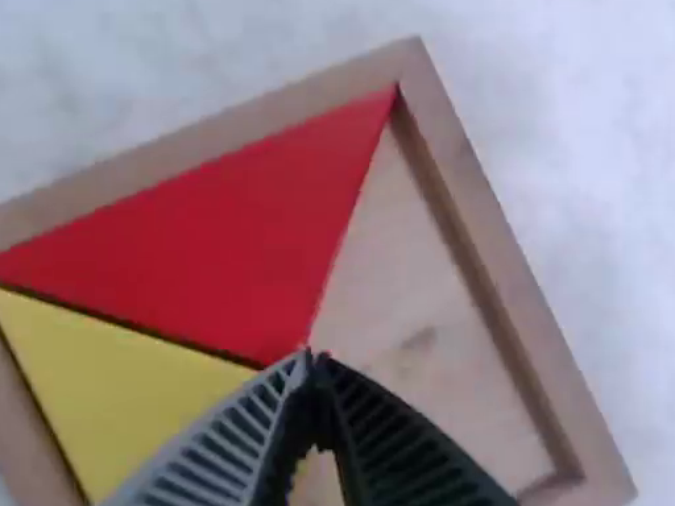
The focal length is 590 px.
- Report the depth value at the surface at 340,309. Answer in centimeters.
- Approximately 13.0 cm
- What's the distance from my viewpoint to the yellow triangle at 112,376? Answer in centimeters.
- Approximately 11.7 cm
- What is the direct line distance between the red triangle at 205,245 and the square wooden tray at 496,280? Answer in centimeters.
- Approximately 6.2 cm
